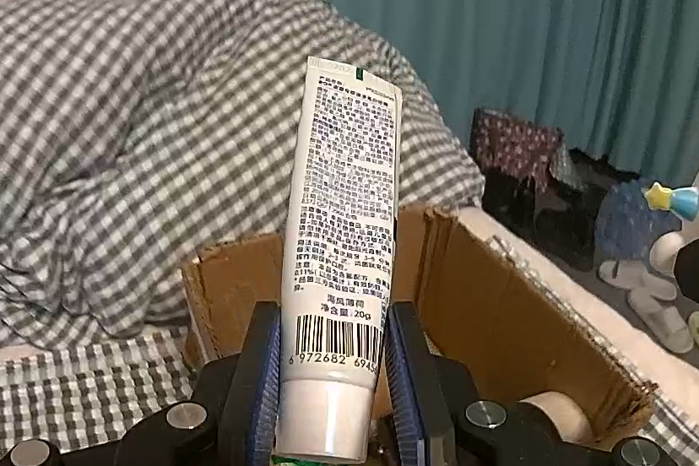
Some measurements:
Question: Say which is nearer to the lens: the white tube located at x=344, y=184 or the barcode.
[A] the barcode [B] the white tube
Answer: A

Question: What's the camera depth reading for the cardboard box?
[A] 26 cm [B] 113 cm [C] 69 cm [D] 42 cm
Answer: D

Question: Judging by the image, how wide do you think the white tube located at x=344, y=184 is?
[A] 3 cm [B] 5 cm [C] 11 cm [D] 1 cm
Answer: A

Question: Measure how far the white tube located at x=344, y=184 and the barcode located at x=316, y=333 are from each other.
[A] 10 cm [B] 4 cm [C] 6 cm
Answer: B

